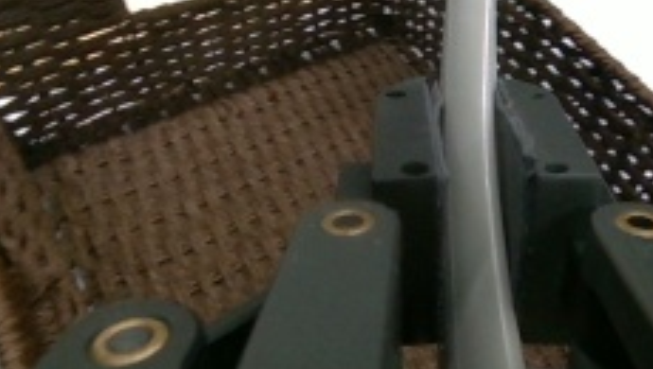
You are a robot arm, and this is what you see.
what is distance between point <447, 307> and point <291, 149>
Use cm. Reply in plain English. The segment joining point <447, 307> and point <291, 149> has a length of 30 centimetres.
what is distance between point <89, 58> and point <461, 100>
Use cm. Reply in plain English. The segment joining point <89, 58> and point <461, 100> has a length of 31 centimetres.
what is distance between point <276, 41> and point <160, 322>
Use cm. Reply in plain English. The segment joining point <276, 41> and point <160, 322> has a length of 37 centimetres.
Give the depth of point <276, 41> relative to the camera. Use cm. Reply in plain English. From the viewpoint of this photo, point <276, 41> is 42 centimetres away.
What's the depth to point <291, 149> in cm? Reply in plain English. The depth at point <291, 149> is 39 centimetres.
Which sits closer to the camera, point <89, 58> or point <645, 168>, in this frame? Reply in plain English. Point <89, 58> and point <645, 168> differ in depth, and the closer of them is point <645, 168>.
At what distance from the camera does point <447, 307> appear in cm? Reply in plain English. Point <447, 307> sits 9 centimetres from the camera.
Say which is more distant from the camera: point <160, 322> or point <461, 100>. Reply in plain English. Of the two, point <160, 322> and point <461, 100>, the farther is point <461, 100>.
